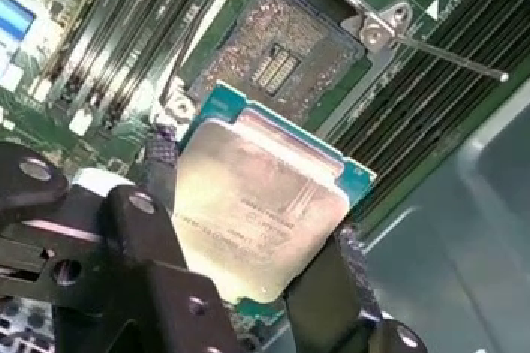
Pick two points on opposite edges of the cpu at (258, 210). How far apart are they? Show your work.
True span ≈ 4.2 cm
Edge pixels: (177, 160), (320, 248)
Apparent span = √((320 − 177)² + (248 − 160)²) = 168 px
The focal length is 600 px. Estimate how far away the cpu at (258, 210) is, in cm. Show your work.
Distance from the camera = focal length × true span / apparent span = 600 × 4.2 / 168 = 15.0 cm
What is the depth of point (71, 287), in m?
0.107
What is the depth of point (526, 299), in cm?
20.0
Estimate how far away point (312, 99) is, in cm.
25.7
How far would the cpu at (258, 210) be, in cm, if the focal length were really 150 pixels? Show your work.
Distance from the camera = focal length × true span / apparent span = 150 × 4.2 / 168 = 3.8 cm
